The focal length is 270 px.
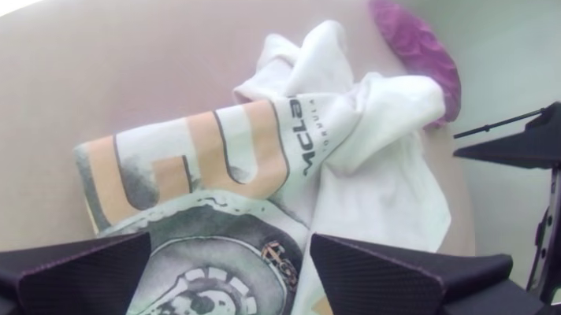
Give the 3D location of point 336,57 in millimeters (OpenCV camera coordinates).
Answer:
(46, -79, 204)

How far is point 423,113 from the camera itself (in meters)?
0.186

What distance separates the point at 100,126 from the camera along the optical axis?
0.504ft

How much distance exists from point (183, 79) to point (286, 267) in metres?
0.157

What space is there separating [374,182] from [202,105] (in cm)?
14.0

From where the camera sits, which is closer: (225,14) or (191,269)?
(191,269)

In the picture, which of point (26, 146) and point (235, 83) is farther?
point (235, 83)

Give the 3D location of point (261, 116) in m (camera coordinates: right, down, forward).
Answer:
(-0.011, -0.023, 0.153)

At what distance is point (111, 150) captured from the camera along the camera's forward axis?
12.1 centimetres

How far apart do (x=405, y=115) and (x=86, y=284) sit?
20.3 centimetres

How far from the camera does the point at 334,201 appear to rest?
0.167 meters

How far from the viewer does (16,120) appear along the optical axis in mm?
116

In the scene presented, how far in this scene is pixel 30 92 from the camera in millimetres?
125

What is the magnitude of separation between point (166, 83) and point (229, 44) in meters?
0.076

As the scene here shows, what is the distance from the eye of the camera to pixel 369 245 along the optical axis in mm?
81

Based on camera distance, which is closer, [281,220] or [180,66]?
[281,220]

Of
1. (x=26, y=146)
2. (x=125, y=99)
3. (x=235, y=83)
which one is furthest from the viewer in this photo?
(x=235, y=83)

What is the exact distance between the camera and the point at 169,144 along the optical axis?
0.132 meters

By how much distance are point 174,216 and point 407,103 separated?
6.87 inches

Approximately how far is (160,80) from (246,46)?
0.308ft

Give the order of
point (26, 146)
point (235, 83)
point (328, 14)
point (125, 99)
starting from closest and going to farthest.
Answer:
point (26, 146), point (125, 99), point (235, 83), point (328, 14)

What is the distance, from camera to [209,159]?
0.459 feet

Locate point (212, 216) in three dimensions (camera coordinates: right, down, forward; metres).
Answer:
(-0.037, 0.032, 0.142)
